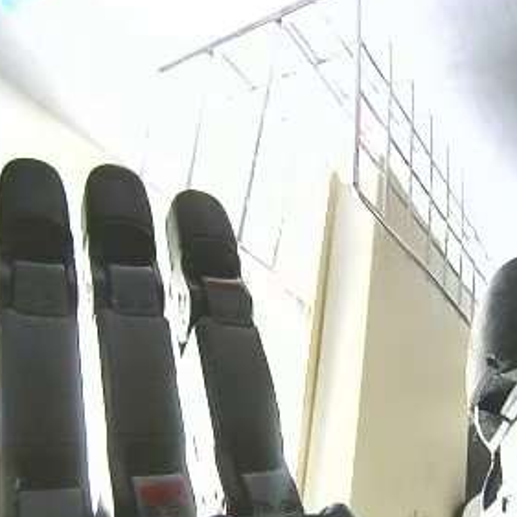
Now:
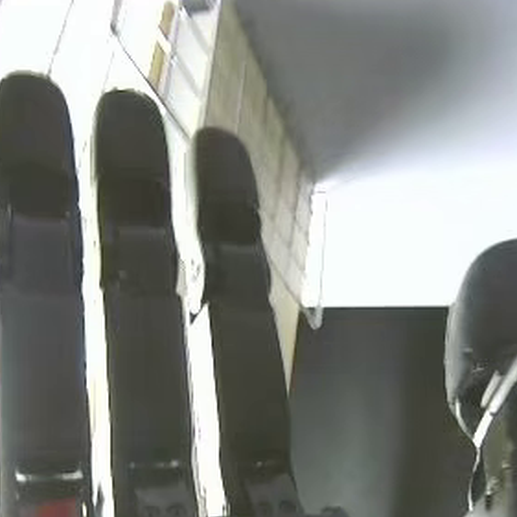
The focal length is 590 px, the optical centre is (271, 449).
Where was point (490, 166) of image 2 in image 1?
out of view
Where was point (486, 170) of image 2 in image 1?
out of view
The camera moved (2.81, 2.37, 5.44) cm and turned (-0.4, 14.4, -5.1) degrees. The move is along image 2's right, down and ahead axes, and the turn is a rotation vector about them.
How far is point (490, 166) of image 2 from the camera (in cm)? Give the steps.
Match in image 1: out of view, so can't triangulate
Depth ≈ 35.3 cm
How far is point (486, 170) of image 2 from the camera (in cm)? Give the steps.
Match in image 1: out of view, so can't triangulate
Depth ≈ 35.6 cm
